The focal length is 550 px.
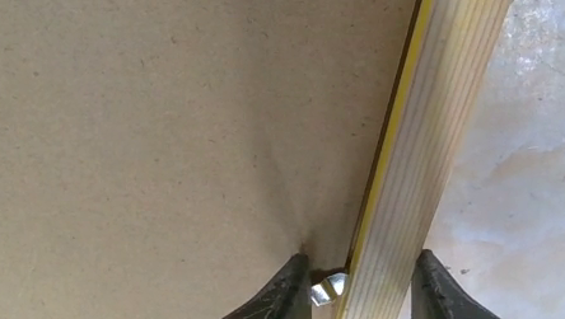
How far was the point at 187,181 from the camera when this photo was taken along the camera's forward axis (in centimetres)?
15.1

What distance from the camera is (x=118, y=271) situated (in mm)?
173

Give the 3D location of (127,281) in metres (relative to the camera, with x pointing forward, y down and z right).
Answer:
(0.175, 0.037, -0.046)

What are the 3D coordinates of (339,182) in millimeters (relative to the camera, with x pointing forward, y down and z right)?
(144, 6, 15)

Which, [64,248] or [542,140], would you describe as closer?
[542,140]

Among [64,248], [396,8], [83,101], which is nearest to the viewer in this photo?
[396,8]

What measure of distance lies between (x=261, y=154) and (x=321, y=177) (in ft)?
0.054

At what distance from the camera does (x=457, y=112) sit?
0.125m

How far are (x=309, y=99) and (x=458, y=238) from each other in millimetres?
60

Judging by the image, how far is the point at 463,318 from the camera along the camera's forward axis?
91mm

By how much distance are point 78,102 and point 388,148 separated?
0.248 ft

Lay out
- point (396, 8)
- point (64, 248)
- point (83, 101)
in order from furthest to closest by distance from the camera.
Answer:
1. point (64, 248)
2. point (83, 101)
3. point (396, 8)

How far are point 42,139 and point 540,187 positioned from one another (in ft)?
0.426

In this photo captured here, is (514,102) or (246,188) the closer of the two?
(514,102)

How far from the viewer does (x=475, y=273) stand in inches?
6.18

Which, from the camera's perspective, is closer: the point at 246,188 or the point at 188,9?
the point at 188,9

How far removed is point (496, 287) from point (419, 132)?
65 millimetres

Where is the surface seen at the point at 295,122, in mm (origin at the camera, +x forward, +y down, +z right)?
(137, -9, 4)

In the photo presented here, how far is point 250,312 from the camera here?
10.0cm

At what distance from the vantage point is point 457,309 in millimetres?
95

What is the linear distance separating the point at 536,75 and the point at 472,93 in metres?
0.017

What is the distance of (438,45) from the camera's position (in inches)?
4.58

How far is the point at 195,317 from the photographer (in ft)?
0.591
